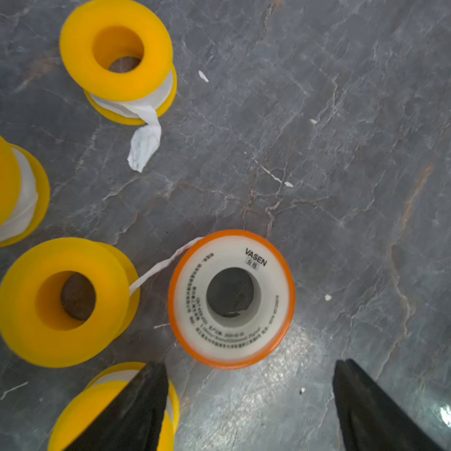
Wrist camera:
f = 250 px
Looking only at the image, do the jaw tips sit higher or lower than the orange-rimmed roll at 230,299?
lower
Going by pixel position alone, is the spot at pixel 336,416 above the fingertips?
no
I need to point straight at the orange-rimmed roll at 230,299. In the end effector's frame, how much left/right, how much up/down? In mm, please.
12 mm to the left, then 24 mm down
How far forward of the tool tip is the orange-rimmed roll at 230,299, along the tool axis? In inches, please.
2.5 in
